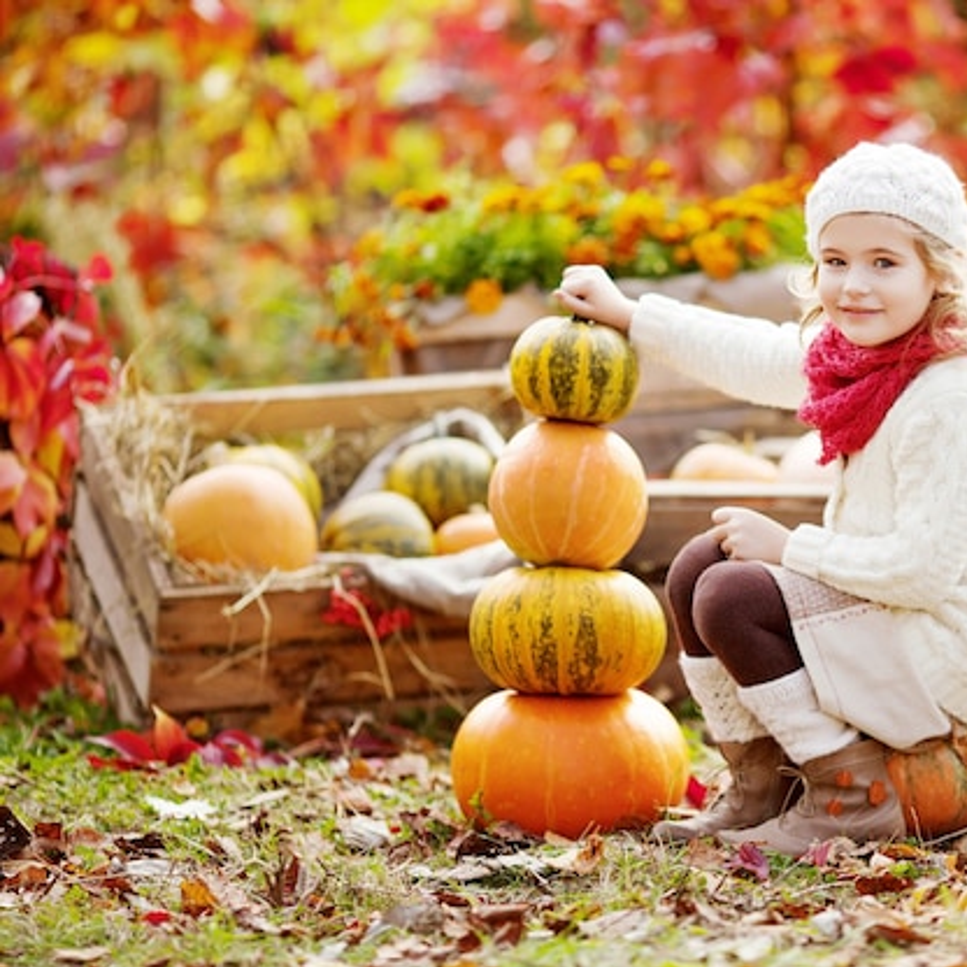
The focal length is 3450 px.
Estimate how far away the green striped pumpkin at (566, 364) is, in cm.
640.4
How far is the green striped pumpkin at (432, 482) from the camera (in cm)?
885.9
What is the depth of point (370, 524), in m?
8.527
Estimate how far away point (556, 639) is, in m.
6.393
